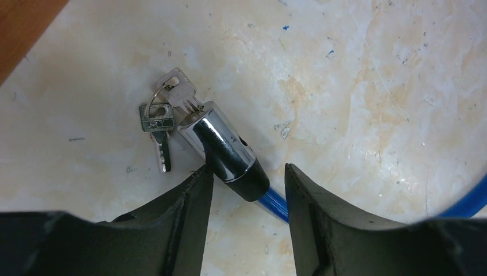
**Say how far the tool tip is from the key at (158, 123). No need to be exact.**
6 cm.

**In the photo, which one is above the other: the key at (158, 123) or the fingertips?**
The key at (158, 123).

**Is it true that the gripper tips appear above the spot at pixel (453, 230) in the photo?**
Yes.

